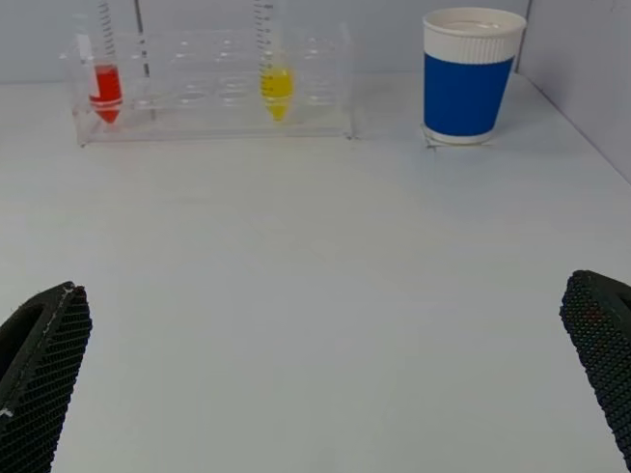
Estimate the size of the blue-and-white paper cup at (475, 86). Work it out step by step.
Physical span ≈ 10.8 cm
Opposite edges: (475, 8), (475, 143)
Span in the image = 143 - 8 = 135 px
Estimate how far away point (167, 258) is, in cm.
38.9
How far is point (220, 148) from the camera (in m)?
0.521
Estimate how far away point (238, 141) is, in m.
0.530
